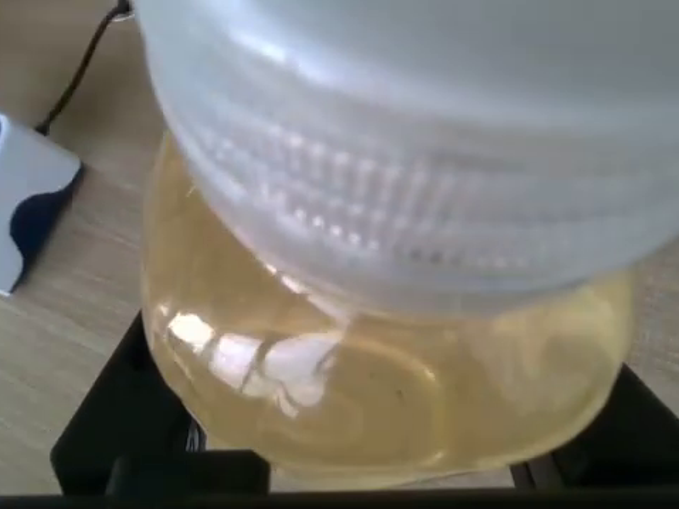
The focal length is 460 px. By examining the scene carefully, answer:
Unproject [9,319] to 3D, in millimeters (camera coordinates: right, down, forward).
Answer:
(-244, 49, 320)

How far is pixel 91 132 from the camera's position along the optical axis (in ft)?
1.199

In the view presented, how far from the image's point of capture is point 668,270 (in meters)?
0.247

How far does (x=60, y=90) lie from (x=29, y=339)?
0.225 m

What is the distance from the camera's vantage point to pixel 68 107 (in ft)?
1.243

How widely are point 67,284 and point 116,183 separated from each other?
84 millimetres

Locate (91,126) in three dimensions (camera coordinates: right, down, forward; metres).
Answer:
(-0.207, -0.107, 0.368)

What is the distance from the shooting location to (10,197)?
0.284 metres

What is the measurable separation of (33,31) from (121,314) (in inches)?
12.99

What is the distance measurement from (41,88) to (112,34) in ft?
0.266

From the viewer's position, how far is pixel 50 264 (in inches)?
12.94

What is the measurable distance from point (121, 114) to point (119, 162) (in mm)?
47

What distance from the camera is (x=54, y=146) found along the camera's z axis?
0.984 ft

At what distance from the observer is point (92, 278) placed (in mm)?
317

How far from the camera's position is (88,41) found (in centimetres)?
40.4

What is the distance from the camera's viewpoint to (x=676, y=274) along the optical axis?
0.808ft

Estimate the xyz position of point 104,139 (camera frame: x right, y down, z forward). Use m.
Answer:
(-0.192, -0.094, 0.361)
